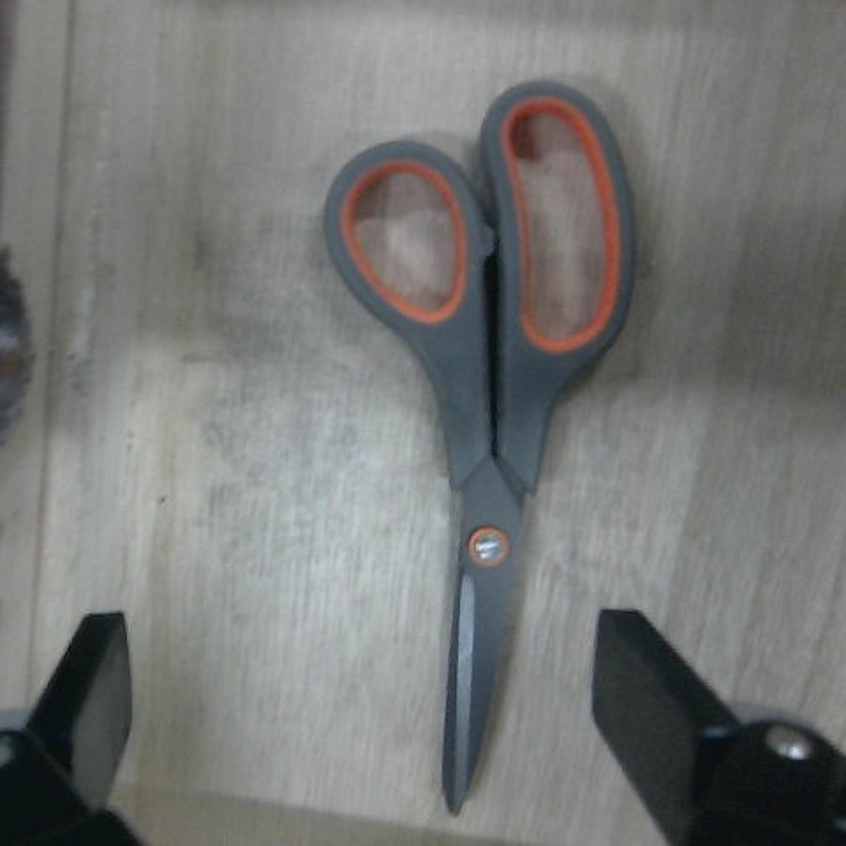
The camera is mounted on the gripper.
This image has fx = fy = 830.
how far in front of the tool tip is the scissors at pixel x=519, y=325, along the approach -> 6.4cm forward.
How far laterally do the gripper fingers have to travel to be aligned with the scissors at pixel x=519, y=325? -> It's 4.2cm to the right.
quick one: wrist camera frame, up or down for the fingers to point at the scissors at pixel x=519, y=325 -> Go up.
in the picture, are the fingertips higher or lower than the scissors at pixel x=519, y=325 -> In the picture, the fingertips appear lower than the scissors at pixel x=519, y=325.
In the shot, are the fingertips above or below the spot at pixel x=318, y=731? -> The fingertips appear above the spot at pixel x=318, y=731 in the shot.
